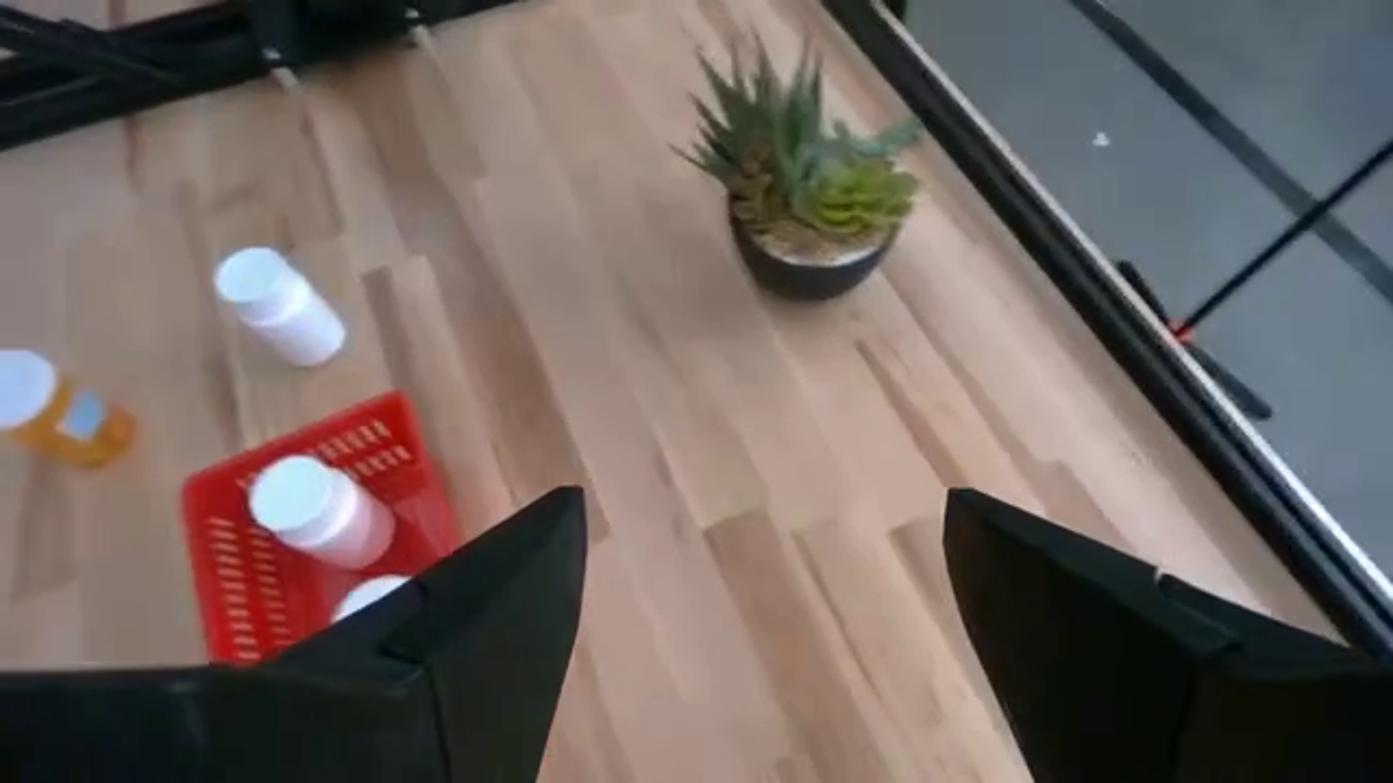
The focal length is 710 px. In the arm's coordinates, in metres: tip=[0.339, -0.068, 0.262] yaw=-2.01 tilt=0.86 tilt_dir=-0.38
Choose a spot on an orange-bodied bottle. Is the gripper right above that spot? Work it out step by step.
Orange-bodied bottle: pixel (59, 420)
Spot straight below the gripper: (759, 692)
Gap right in the picture ≈ -0.362 m
Gap up in the picture ≈ 0.122 m
Picture right, in the arm's axes = (cos(yaw), sin(yaw)) = (cos(-2.01), sin(-2.01)) = (-0.425, -0.905)
Picture up, in the arm's axes = (-sin(yaw), cos(yaw)) = (0.905, -0.425)
Move = gap right × picture right + gap up × picture up = -0.362 × (-0.425, -0.905) + 0.122 × (0.905, -0.425) = (0.264, 0.276) m
Target = tip + move = (0.339, -0.068) + (0.264, 0.276) = (0.603, 0.208) m
Length of the move = √(0.264² + 0.276²) = 0.382 m
Lined up (within 0.02 m)? 0.382 ≥ 0.02, so no
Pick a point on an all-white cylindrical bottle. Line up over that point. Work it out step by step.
All-white cylindrical bottle: pixel (268, 292)
Spot straight below the gripper: (759, 692)
Gap right in the picture ≈ -0.257 m
Gap up in the picture ≈ 0.187 m
Picture right, in the arm's axes = (cos(yaw), sin(yaw)) = (cos(-2.01), sin(-2.01)) = (-0.425, -0.905)
Picture up, in the arm's axes = (-sin(yaw), cos(yaw)) = (0.905, -0.425)
Move = gap right × picture right + gap up × picture up = -0.257 × (-0.425, -0.905) + 0.187 × (0.905, -0.425) = (0.278, 0.153) m
Target = tip + move = (0.339, -0.068) + (0.278, 0.153) = (0.617, 0.085) m
Length of the move = √(0.278² + 0.153²) = 0.317 m
Lined up before the move (within 0.02 m)? 0.317 ≥ 0.02, so no
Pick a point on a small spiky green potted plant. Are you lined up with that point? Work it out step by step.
Small spiky green potted plant: pixel (819, 192)
Spot straight below the gripper: (759, 692)
Gap right in the picture ≈ 0.039 m
Gap up in the picture ≈ 0.249 m
Picture right, in the arm's axes = (cos(yaw), sin(yaw)) = (cos(-2.01), sin(-2.01)) = (-0.425, -0.905)
Picture up, in the arm's axes = (-sin(yaw), cos(yaw)) = (0.905, -0.425)
Move = gap right × picture right + gap up × picture up = 0.039 × (-0.425, -0.905) + 0.249 × (0.905, -0.425) = (0.209, -0.141) m
Target = tip + move = (0.339, -0.068) + (0.209, -0.141) = (0.548, -0.209) m
Length of the move = √(0.209² + (-0.141)²) = 0.252 m
Lined up (within 0.02 m)? 0.252 ≥ 0.02, so no
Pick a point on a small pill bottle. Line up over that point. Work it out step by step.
Small pill bottle: pixel (312, 503)
Spot straight below the gripper: (759, 692)
Gap right in the picture ≈ -0.201 m
Gap up in the picture ≈ 0.070 m
Picture right, in the arm's axes = (cos(yaw), sin(yaw)) = (cos(-2.01), sin(-2.01)) = (-0.425, -0.905)
Picture up, in the arm's axes = (-sin(yaw), cos(yaw)) = (0.905, -0.425)
Move = gap right × picture right + gap up × picture up = -0.201 × (-0.425, -0.905) + 0.070 × (0.905, -0.425) = (0.149, 0.152) m
Target = tip + move = (0.339, -0.068) + (0.149, 0.152) = (0.488, 0.084) m
Length of the move = √(0.149² + 0.152²) = 0.213 m
Lined up before the move (within 0.02 m)? 0.213 ≥ 0.02, so no
